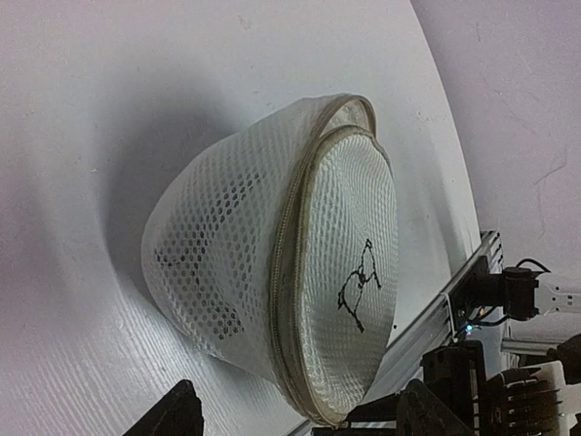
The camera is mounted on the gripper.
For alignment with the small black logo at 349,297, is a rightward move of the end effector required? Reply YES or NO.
YES
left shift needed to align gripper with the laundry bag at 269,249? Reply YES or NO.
YES
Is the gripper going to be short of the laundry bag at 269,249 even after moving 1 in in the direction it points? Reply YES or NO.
YES
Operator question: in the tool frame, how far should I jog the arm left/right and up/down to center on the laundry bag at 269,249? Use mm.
13 mm to the left and 24 mm up
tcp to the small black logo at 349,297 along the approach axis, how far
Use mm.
80 mm
